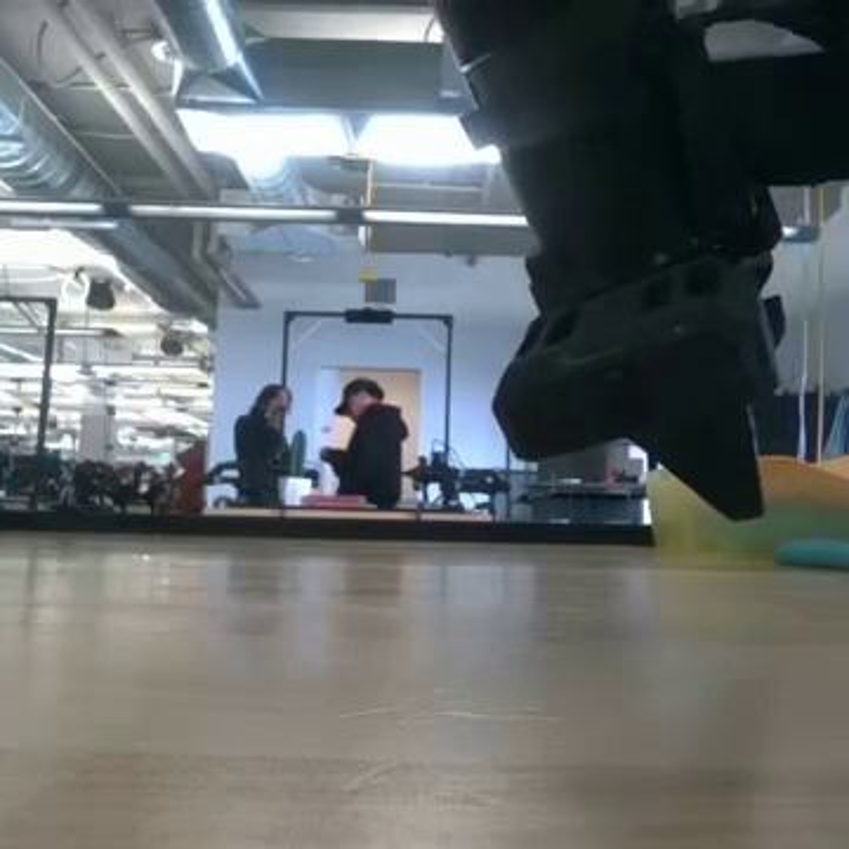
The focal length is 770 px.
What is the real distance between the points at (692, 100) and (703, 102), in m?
0.003
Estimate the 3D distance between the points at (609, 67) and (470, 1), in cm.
3.8
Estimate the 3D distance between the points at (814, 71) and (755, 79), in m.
0.012
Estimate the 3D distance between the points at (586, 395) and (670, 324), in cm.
2.2
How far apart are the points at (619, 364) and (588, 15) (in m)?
0.091
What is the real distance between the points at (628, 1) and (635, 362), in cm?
9.6
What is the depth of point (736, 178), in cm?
18.5
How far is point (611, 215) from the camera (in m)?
0.198
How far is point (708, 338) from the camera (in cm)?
14.0
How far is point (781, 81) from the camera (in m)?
0.178
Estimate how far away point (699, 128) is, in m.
0.182
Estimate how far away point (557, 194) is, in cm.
20.3
